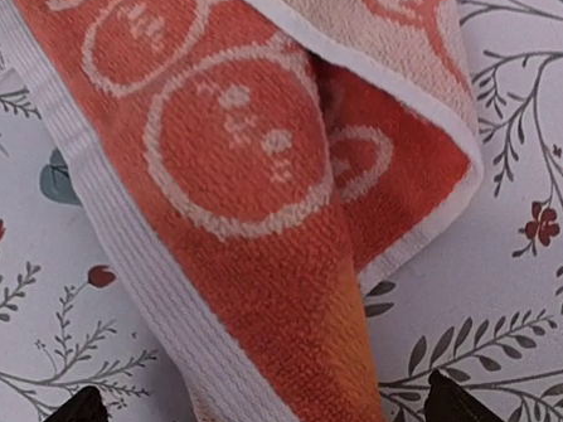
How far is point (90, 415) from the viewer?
0.082m

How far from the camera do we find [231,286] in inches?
3.48

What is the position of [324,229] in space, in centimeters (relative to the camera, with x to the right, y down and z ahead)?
(0.9, 0.4, 9.1)

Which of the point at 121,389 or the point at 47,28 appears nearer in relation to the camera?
the point at 121,389

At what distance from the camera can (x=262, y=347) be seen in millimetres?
84

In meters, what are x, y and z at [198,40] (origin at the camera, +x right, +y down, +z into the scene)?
(-0.022, -0.046, 0.109)

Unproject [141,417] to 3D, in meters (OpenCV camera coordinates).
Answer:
(-0.038, 0.058, 0.105)

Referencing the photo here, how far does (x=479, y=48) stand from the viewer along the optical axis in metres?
0.127

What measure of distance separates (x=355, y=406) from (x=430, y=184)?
0.202 feet

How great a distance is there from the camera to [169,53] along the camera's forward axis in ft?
0.364

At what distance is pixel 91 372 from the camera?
10.8 centimetres

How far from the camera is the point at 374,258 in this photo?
112 millimetres

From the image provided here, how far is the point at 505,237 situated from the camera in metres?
0.114

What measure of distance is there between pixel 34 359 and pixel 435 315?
116mm

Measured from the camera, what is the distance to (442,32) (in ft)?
0.354

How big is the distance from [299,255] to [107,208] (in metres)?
0.048

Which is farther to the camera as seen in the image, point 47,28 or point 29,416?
point 47,28

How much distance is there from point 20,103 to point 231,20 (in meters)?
0.081

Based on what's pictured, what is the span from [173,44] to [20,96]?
6.5 centimetres

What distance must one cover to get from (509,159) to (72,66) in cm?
14.2
